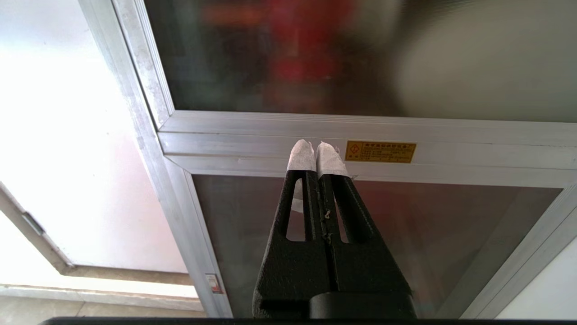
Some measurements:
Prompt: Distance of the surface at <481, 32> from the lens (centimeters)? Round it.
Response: 30 centimeters or so.

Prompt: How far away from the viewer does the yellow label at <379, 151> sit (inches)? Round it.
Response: Maybe 16 inches.

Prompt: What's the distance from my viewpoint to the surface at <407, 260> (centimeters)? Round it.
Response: Maybe 56 centimeters.

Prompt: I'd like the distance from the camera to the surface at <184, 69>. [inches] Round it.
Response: It's 14 inches away.

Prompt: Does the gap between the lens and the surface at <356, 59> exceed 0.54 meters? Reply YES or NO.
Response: NO

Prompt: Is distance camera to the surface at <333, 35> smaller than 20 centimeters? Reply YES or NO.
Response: NO

